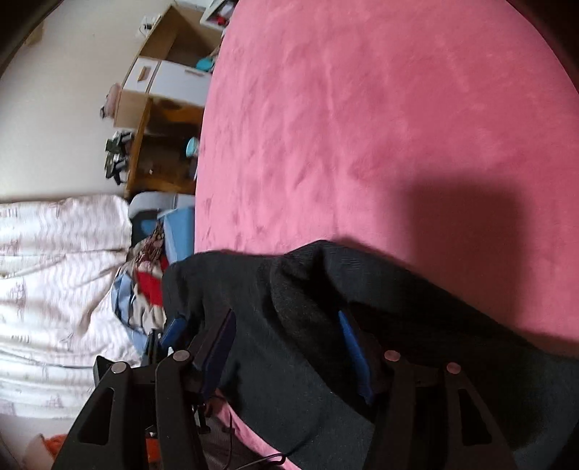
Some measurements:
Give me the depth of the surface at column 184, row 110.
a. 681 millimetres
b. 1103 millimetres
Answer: b. 1103 millimetres
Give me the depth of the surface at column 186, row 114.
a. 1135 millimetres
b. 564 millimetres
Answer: a. 1135 millimetres
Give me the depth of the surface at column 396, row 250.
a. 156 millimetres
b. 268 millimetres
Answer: a. 156 millimetres
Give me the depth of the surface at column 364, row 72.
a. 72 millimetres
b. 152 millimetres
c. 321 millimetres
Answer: b. 152 millimetres
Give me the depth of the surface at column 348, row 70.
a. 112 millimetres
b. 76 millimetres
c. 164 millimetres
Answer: c. 164 millimetres
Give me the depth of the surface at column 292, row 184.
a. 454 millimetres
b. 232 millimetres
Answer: b. 232 millimetres
